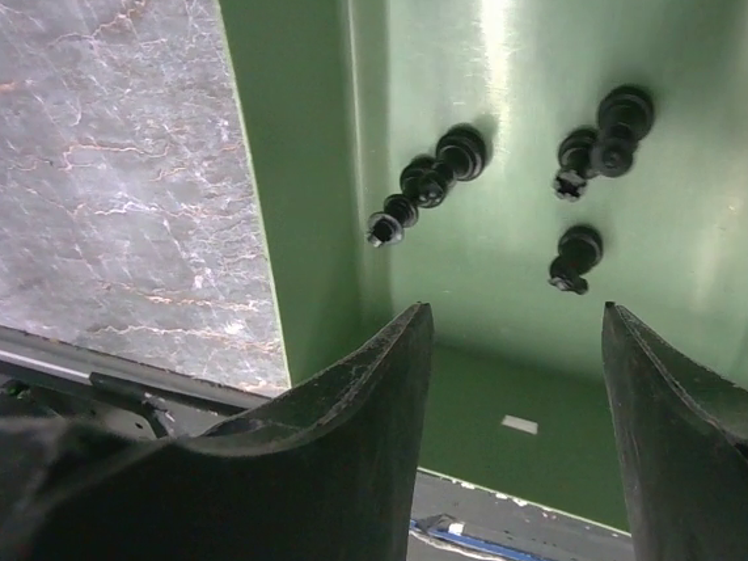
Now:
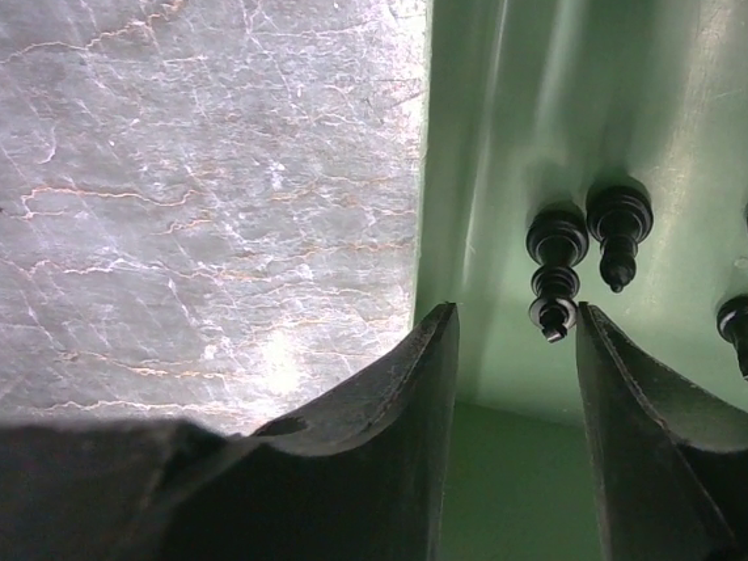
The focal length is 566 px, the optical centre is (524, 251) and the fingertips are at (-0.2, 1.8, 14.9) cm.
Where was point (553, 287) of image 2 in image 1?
[394, 206]
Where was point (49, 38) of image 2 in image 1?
[69, 30]
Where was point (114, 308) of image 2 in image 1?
[130, 244]
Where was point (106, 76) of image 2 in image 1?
[107, 57]
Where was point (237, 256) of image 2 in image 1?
[206, 197]
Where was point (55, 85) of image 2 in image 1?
[76, 65]
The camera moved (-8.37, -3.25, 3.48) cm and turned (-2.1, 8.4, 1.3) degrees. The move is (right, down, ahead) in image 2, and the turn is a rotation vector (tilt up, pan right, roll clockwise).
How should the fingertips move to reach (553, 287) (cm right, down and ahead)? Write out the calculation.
Match in image 1: (394, 206)
Lens distortion: small
Without the rotation = (394, 206) rotated by (2.1, -8.4, -1.3) degrees = (301, 187)
Disparity in x = 301 − 553 = -252 px
Pixels from centre = 301 − 524 = -223 px
Depth = (focal length × move right − pixels from centre × move ahead) / disparity = (566 × (-8.37) − (-223) × 3.48) / (-252) = (-4737.42 − (-776.04)) / (-252) = -3961.38 / (-252) = 15.7 cm
Right of the camera = (x − centre x) × depth / focal length = (553 − 524) × 15.7 / 566 = 0.8 cm
Down from the camera = (y − centre y) × depth / focal length = (287 − 251) × 15.7 / 566 = 1.0 cm
From the fingertips = (right, down, depth) − fingertips = (0.8, 1.0, 15.7) − (-0.2, 1.8, 14.9) = (1.0, -0.8, 0.8) cm
Is that point where the fingertips would close? maybe
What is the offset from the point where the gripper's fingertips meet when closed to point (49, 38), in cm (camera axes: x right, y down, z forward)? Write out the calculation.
Match in image 1: (69, 30)
Lens distortion: small
Without the rotation = (69, 30) rotated by (2.1, -8.4, -1.3) degrees = (-103, -16)
Disparity in x = -103 − 49 = -152 px
Pixels from centre = -103 − 524 = -627 px
Depth = (focal length × move right − pixels from centre × move ahead) / disparity = (566 × (-8.37) − (-627) × 3.48) / (-152) = (-4737.42 − (-2181.96)) / (-152) = -2555.46 / (-152) = 16.8 cm
Right of the camera ≈ -14.3 cm
Down from the camera ≈ -6.4 cm
From the fingertips = (right, down, depth) − fingertips = (-14.3, -6.4, 16.8) − (-0.2, 1.8, 14.9) = (-14.1, -8.2, 1.9) cm
Is that point where the fingertips would close? no
